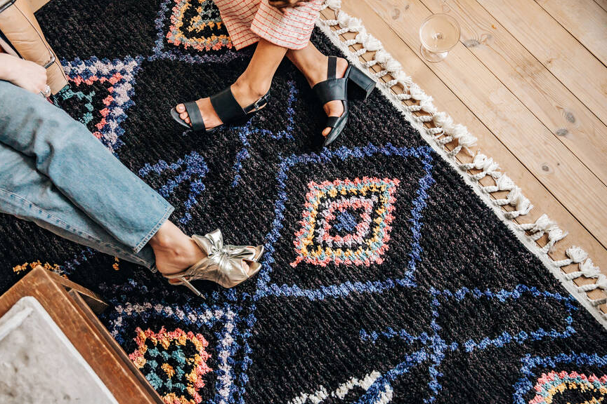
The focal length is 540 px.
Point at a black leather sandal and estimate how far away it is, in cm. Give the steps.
Pixel: (221, 109)
Edge pixels: (173, 118), (267, 102)
Size in the image = √((267 − 173)² + (118 − 102)²) = 95 px
True size ≈ 22.5 cm
Distance = focal length × true size / size in the image = 540 × 22.5 / 95 = 127.9 cm
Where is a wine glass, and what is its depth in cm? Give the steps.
Pixel: (438, 36)
Edge pixels: (428, 61), (447, 15)
Size in the image = √((447 − 428)² + (61 − 15)²) = 50 px
True size ≈ 12.3 cm
Distance = focal length × true size / size in the image = 540 × 12.3 / 50 = 132.8 cm
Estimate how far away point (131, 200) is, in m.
1.01
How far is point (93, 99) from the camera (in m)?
1.35
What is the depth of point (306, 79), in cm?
129.9
